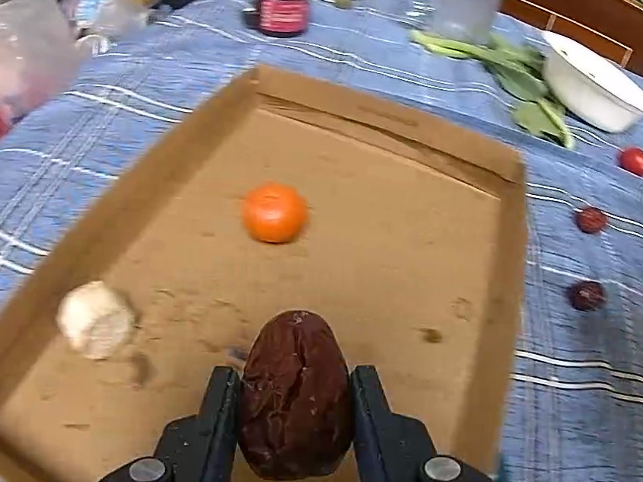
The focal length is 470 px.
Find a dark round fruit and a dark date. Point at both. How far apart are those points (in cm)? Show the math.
Dark round fruit: pixel (586, 295), depth ≈ 24.8 cm
Dark date: pixel (294, 412), depth ≈ 10.0 cm
Gap in the image plane ≈ 18.0 cm
Depth gap = 24.8 - 10.0 = 14.8 cm
Straight-line distance = √(gap in the image plane² + depth gap²) = √(18.0² + 14.8²) = 23.3 cm
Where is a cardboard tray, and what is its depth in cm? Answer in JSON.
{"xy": [409, 254], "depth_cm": 26.3}
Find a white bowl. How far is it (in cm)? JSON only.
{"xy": [582, 79], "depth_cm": 36.9}
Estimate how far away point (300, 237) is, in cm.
26.2
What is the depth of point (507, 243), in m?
0.258
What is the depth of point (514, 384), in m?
0.218
